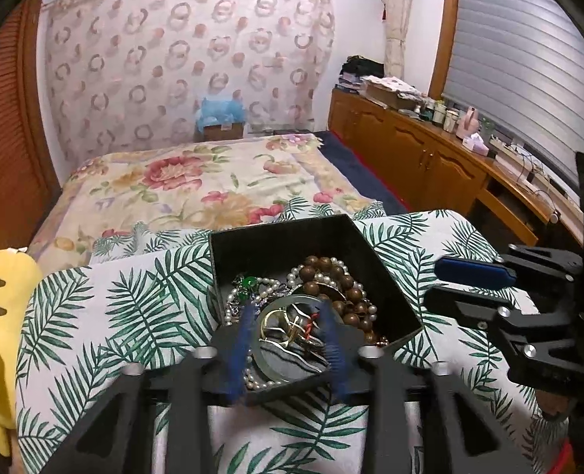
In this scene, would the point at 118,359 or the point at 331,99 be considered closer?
the point at 118,359

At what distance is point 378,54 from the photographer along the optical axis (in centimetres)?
160.4

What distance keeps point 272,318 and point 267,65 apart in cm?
199.0

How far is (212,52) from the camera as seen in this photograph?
1340mm

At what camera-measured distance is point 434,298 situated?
117 millimetres

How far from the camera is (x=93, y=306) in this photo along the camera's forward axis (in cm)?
17.4

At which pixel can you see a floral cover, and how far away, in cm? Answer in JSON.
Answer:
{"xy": [194, 183], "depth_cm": 86.6}

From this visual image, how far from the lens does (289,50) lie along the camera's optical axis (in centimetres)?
150.6

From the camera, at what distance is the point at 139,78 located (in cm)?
121.2

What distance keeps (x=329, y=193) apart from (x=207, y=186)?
0.462 metres

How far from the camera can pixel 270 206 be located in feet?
2.581

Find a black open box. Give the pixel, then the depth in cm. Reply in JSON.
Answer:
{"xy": [280, 236], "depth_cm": 21.0}

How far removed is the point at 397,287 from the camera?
16.7 cm

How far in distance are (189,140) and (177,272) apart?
6.097 ft

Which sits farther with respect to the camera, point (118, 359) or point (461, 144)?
point (461, 144)

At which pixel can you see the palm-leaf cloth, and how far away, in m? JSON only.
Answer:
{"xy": [131, 317], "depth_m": 0.177}

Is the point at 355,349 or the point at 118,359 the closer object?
the point at 355,349

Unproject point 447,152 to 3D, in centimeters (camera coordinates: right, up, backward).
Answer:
(87.4, 48.5, -109.9)

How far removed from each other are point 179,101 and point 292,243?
1862 millimetres

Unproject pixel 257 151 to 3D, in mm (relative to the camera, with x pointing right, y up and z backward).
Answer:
(-165, 414, -1118)
